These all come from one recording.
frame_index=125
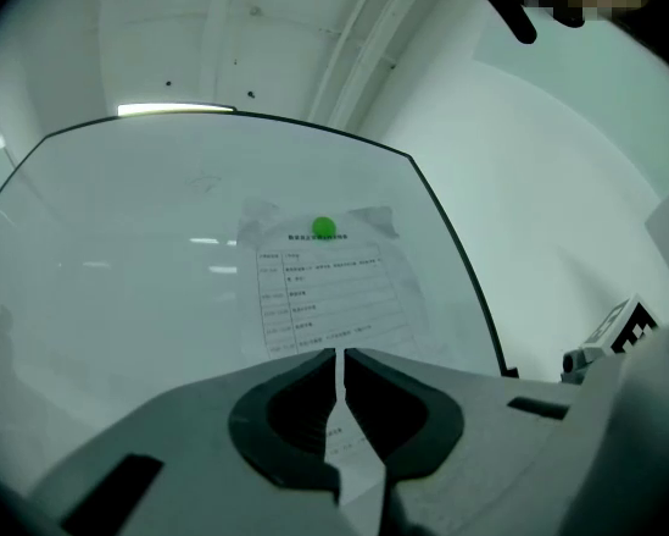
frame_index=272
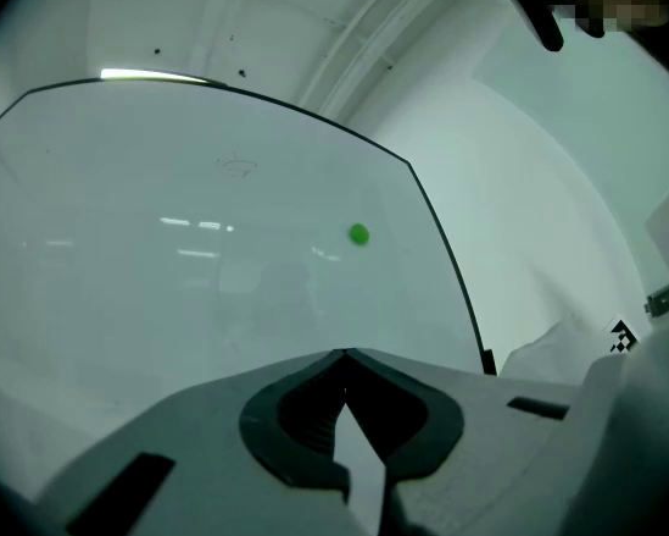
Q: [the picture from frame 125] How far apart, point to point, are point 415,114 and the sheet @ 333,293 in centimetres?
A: 155.6
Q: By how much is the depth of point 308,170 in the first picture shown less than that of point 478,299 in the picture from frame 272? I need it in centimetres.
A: 39.3
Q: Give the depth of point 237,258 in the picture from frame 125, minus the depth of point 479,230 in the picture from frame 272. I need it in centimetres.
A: -51.7
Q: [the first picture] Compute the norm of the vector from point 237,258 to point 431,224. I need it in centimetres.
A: 33.1
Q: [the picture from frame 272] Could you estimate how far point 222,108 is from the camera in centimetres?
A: 23.3
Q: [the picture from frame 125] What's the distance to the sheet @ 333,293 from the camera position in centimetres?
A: 19.6
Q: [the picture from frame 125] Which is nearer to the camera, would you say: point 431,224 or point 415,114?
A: point 431,224
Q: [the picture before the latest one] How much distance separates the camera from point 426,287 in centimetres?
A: 24.3
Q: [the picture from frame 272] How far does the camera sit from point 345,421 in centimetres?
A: 14.6
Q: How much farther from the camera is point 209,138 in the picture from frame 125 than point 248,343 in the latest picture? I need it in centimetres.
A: 10.7
